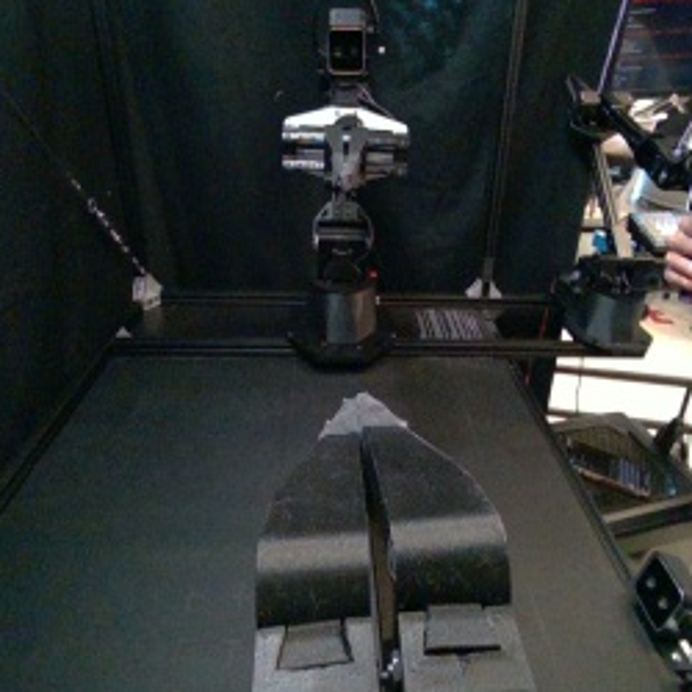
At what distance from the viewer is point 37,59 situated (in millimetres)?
670

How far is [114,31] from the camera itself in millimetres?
850

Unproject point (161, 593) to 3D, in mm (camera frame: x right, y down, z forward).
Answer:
(-208, 210, 483)

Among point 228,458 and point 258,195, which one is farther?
point 258,195

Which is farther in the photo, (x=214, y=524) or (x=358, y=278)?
(x=358, y=278)

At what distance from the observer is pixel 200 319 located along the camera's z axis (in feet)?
3.191

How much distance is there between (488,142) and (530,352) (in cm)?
35.5

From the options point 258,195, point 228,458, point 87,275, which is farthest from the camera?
point 258,195

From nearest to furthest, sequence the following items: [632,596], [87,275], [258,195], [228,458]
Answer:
[632,596], [228,458], [87,275], [258,195]

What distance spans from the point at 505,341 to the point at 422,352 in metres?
0.174

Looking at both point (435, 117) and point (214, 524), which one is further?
point (435, 117)

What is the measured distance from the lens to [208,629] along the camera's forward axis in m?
0.453

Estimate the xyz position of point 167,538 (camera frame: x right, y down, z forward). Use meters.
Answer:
(-0.223, 0.180, 0.537)

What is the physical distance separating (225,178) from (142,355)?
352 mm

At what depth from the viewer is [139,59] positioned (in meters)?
0.892

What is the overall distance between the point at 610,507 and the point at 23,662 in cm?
90.3

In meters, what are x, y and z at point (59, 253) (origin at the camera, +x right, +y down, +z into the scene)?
(-0.483, -0.117, 0.723)

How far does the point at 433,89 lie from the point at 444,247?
10.23 inches

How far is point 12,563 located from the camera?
1.667 feet

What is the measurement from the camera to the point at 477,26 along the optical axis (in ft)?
2.867

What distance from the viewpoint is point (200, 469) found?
624mm

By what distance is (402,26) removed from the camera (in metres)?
0.881

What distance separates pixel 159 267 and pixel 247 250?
213mm
